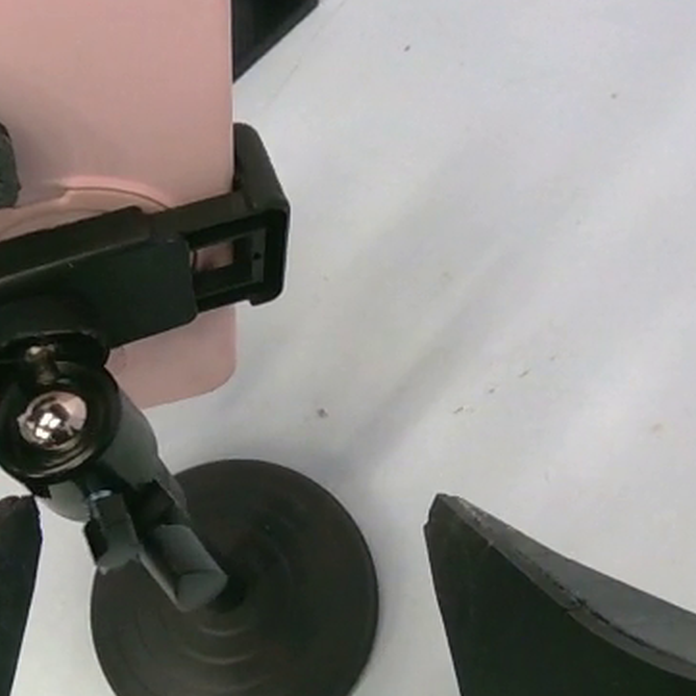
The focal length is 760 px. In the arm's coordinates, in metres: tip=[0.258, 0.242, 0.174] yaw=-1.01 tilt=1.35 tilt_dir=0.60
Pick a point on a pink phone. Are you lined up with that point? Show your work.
Pink phone: at (99, 60)
Spot straight below the gripper: (304, 645)
Gap right in the picture ≈ -0.007 m
Gap up in the picture ≈ 0.048 m
Picture right, in the arm's axes = (cos(yaw), sin(yaw)) = (cos(-1.01), sin(-1.01)) = (0.532, -0.847)
Picture up, in the arm's axes = (-sin(yaw), cos(yaw)) = (0.847, 0.532)
Move = gap right × picture right + gap up × picture up = -0.007 × (0.532, -0.847) + 0.048 × (0.847, 0.532) = (0.037, 0.031) m
Target = tip + move = (0.258, 0.242) + (0.037, 0.031) = (0.295, 0.273) m
Distance to move = √(0.037² + 0.031²) = 0.048 m
Lined up (within 0.02 m)? 0.048 ≥ 0.02, so no
